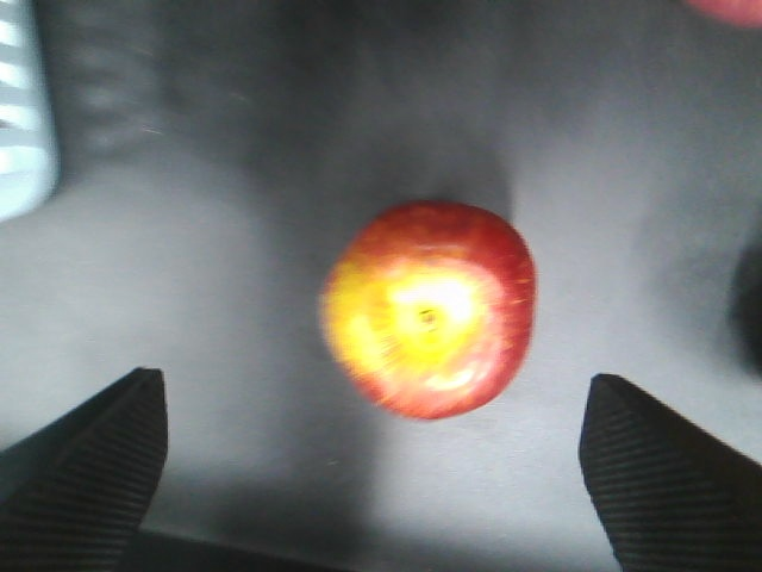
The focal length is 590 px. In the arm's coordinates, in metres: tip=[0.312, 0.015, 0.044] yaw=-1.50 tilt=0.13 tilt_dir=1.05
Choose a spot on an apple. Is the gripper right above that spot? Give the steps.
Apple: pixel (429, 310)
Spot straight below the gripper: (398, 306)
Offset right in the image ≈ 0.009 m
Offset up in the image ≈ -0.001 m
Image right, in the arm's axes = (cos(yaw), sin(yaw)) = (cos(-1.50), sin(-1.50)) = (0.071, -0.997)
Image up, in the arm's axes = (-sin(yaw), cos(yaw)) = (0.997, 0.071)
Move = offset right × image right + offset up × image up = 0.009 × (0.071, -0.997) + (-0.001) × (0.997, 0.071) = (0.000, -0.009) m
New position = tip + move = (0.312, 0.015) + (0.000, -0.009) = (0.312, 0.006) m
Length of the move = √(0.000² + (-0.009)²) = 0.009 m
Lined up (within 0.02 m)? 0.009 < 0.02, so yes
